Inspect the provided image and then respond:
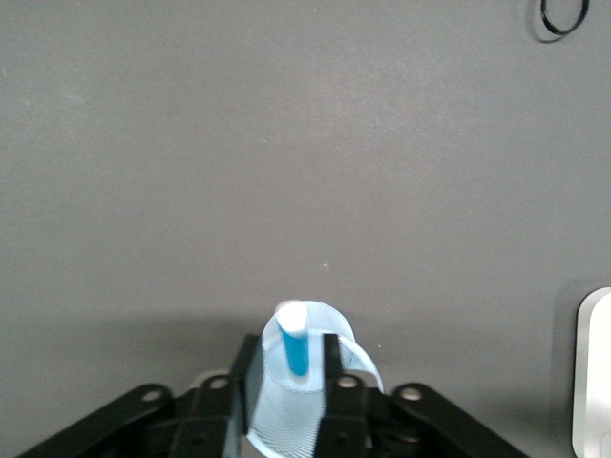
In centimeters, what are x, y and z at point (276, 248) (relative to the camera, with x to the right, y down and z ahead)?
(-2.7, 1.6, 31.8)

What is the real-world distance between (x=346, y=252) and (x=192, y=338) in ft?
0.501

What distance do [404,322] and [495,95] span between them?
212 millimetres

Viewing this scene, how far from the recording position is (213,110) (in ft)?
1.012

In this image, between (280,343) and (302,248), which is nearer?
(280,343)

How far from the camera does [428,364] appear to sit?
32.9 centimetres

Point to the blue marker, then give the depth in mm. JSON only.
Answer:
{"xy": [295, 352], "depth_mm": 228}

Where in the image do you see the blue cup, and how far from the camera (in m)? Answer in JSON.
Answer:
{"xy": [285, 420], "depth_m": 0.265}

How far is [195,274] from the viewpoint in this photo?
1.038 feet

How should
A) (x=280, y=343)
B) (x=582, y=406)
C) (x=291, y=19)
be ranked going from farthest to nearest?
(x=582, y=406) → (x=291, y=19) → (x=280, y=343)

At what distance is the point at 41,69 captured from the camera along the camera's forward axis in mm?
301

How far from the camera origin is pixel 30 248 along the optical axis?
31.0 centimetres

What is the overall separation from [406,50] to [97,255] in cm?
31.5

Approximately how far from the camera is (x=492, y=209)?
0.323 metres

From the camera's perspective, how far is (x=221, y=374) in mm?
124

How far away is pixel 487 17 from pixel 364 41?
0.355ft

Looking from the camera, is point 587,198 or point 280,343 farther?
point 587,198

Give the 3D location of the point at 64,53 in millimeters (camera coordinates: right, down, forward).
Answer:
(-201, -145, 301)

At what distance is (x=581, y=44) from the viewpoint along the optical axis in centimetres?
31.7
